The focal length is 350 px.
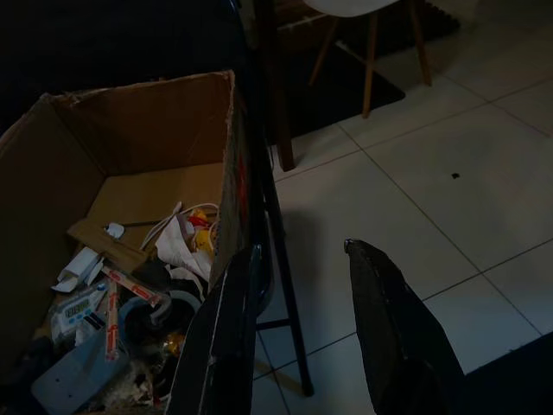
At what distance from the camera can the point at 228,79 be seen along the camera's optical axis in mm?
531

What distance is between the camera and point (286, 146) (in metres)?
1.196

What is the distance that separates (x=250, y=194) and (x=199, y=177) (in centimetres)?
15.4

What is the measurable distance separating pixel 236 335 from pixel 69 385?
361 mm

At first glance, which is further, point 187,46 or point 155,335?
point 187,46

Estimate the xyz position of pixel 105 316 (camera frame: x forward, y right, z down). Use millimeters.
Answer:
(406, -201, 133)

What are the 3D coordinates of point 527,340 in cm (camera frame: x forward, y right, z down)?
(75.6, 54.2, 29.7)

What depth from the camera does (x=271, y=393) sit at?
2.549 ft

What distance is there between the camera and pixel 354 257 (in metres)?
0.102

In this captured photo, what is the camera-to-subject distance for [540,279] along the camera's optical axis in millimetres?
832

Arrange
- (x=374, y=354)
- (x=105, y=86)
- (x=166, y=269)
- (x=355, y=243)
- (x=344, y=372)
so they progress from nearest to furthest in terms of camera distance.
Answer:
1. (x=374, y=354)
2. (x=355, y=243)
3. (x=166, y=269)
4. (x=105, y=86)
5. (x=344, y=372)

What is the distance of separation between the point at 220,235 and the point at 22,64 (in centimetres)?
46.3

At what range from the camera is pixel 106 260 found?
20.22 inches

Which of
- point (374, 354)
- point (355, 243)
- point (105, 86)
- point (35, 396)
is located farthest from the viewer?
point (105, 86)

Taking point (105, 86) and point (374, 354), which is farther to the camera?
point (105, 86)

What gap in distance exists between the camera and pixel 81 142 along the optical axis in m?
0.602

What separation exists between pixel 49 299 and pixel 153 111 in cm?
32.0

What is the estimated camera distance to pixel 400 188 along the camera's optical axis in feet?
3.617

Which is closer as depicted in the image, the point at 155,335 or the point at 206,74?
the point at 155,335

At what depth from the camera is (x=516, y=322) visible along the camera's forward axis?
782 millimetres

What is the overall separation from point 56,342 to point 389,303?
0.478m

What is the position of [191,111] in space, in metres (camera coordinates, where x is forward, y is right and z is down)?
(0.572, -0.142, -0.150)

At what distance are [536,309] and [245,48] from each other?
836 mm
